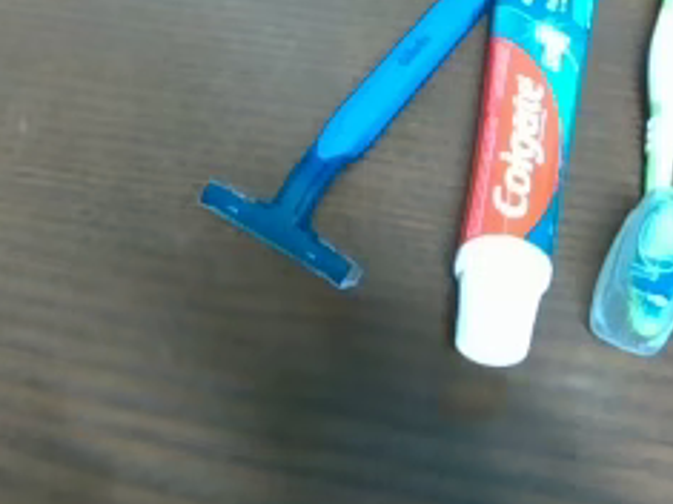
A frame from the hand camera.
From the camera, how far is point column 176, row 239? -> 229 mm
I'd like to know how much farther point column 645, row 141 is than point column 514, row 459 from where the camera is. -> 48 mm
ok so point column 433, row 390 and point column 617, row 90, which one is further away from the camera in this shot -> point column 617, row 90
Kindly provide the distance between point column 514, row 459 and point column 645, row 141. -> 99 mm
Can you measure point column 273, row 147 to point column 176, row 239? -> 38 mm
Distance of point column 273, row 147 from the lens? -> 247 mm
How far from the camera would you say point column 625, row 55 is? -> 277 mm
